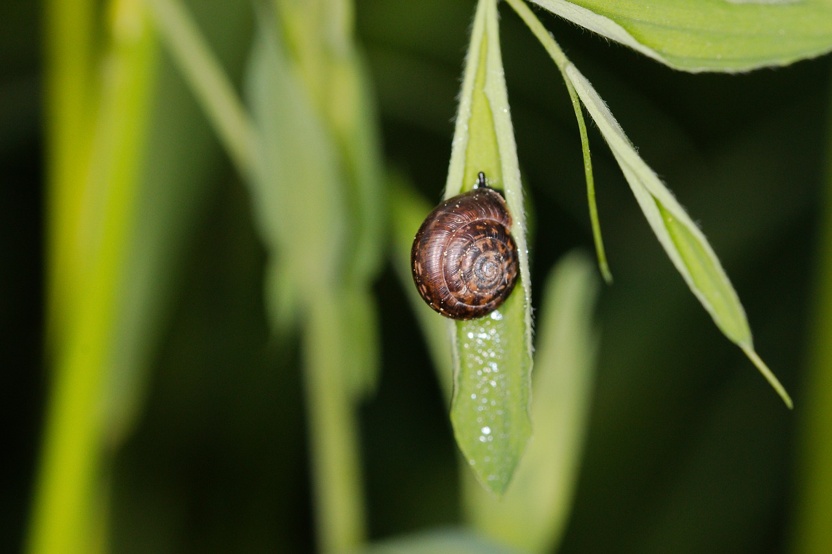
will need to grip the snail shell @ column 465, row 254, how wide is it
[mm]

Approximately 16mm

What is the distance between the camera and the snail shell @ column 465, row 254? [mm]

Approximately 178mm

